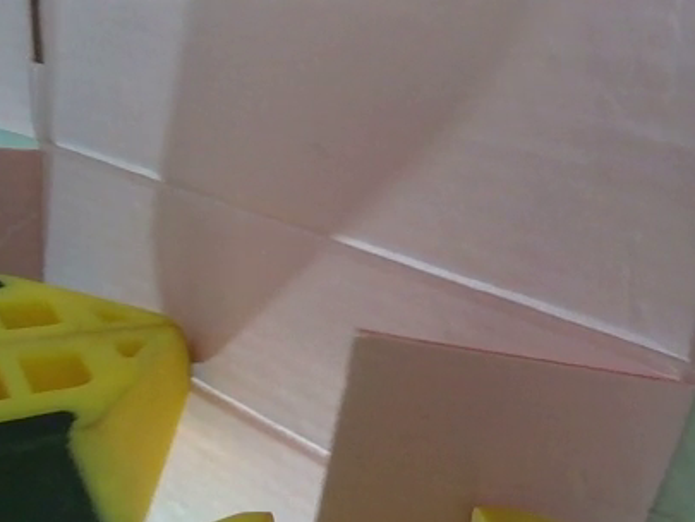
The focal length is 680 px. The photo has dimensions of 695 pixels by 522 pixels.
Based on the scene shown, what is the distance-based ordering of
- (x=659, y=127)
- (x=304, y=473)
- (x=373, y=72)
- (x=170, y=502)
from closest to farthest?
(x=659, y=127), (x=373, y=72), (x=304, y=473), (x=170, y=502)

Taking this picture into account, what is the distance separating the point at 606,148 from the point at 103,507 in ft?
0.32

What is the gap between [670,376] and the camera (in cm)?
8.8

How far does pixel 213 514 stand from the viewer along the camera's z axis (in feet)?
0.50

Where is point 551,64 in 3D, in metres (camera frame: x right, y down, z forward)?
(0.027, -0.026, 0.091)

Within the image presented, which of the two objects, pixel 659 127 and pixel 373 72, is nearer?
pixel 659 127

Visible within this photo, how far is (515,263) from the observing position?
0.323ft

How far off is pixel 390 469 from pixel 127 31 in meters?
0.10

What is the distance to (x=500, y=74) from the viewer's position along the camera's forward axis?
0.10m

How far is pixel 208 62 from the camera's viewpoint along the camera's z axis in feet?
0.42

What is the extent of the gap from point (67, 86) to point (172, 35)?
38mm

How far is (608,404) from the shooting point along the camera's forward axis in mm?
88

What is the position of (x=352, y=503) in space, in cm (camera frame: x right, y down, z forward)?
(0.1, 3.4, 9.3)

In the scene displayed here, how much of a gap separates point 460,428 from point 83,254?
4.40 inches

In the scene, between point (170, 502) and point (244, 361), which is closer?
point (244, 361)

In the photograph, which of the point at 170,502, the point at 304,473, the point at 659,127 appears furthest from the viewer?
the point at 170,502

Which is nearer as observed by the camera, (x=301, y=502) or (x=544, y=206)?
(x=544, y=206)

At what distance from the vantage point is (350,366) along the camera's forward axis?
9.0 centimetres

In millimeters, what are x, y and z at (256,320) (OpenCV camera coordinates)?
(-18, 12, 133)

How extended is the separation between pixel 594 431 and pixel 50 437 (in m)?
0.08

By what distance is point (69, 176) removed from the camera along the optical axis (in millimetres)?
163

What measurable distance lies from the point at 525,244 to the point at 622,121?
0.02 metres

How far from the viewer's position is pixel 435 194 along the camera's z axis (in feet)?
0.34
